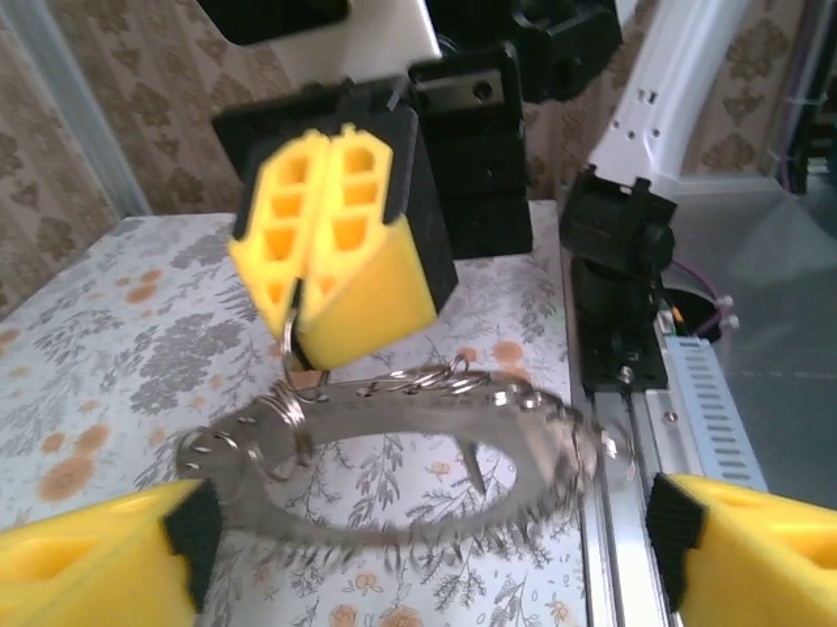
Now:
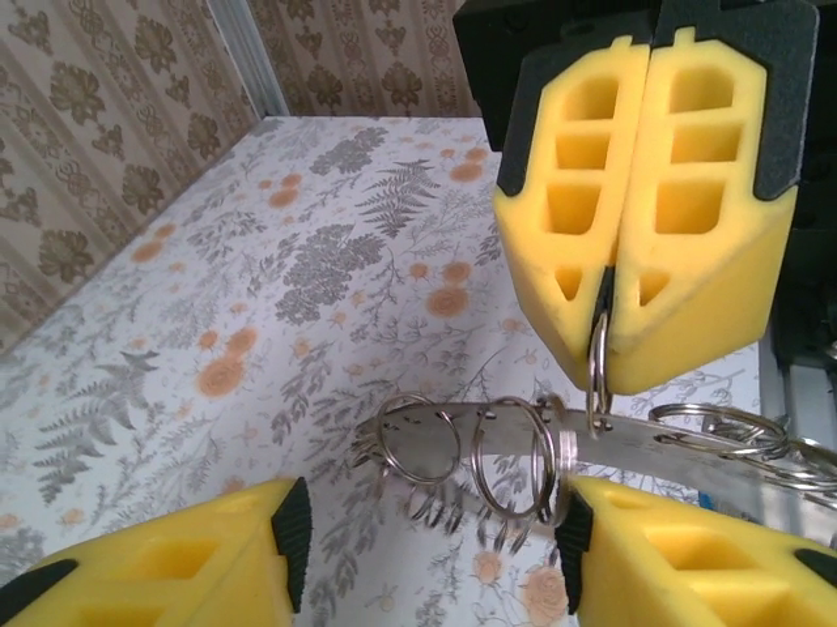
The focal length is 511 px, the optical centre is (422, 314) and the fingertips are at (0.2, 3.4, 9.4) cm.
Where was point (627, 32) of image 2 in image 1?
[314, 126]
